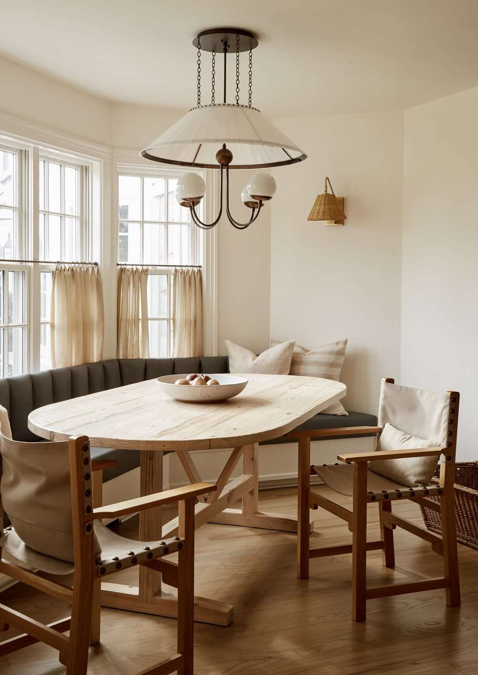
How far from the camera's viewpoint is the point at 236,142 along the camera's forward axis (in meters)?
2.67

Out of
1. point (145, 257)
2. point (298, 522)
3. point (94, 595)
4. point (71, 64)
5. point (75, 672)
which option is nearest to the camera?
point (75, 672)

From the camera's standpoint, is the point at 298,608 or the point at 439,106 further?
the point at 439,106

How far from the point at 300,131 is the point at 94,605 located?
3891 mm

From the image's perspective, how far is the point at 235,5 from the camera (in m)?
2.96

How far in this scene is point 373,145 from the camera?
4797 millimetres

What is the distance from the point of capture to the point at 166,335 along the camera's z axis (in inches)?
195

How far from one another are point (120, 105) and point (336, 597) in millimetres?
3754

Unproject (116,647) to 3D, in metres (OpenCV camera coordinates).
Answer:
(-0.49, 1.23, 2.43)

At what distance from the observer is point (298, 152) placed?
10.6ft

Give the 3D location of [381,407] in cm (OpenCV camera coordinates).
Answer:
(72, 35, 308)

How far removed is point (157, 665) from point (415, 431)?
157 centimetres

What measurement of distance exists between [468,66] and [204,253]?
228 centimetres

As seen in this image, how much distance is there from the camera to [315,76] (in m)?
3.95

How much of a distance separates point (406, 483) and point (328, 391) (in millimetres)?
709

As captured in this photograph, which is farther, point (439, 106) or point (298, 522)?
point (439, 106)

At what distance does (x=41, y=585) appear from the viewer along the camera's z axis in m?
1.90

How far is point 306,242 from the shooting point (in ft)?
16.4

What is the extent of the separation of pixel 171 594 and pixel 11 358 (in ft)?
6.49

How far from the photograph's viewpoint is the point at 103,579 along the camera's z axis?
121 inches

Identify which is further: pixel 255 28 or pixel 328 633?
pixel 255 28

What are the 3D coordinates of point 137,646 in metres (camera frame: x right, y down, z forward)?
(-0.40, 1.23, 2.43)

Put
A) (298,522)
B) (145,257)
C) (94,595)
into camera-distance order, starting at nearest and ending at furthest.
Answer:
(94,595) < (298,522) < (145,257)
